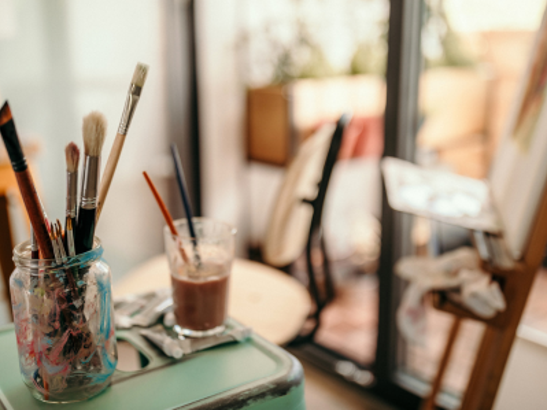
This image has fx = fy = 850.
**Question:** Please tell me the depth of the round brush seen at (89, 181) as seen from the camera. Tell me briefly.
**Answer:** That's 68.3 centimetres.

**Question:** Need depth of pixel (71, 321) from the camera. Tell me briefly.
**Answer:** It's about 68.5 centimetres away.

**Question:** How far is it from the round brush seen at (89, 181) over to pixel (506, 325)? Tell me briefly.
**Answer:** They're about 49.7 centimetres apart.

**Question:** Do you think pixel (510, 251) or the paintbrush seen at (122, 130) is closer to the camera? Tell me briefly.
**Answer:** The paintbrush seen at (122, 130) is nearer the lens.

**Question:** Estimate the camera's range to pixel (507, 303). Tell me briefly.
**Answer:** About 93.6 centimetres.

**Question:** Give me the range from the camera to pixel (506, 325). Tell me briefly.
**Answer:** I'd estimate 94.0 centimetres.

